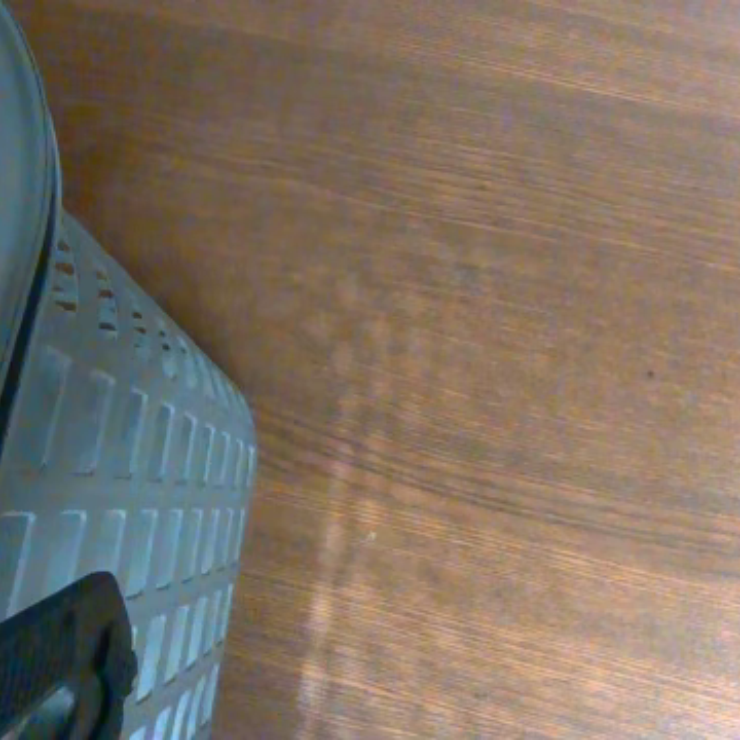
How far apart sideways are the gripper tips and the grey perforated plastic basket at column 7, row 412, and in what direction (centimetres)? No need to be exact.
8 cm to the left

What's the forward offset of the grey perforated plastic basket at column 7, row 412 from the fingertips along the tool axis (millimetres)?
35 mm

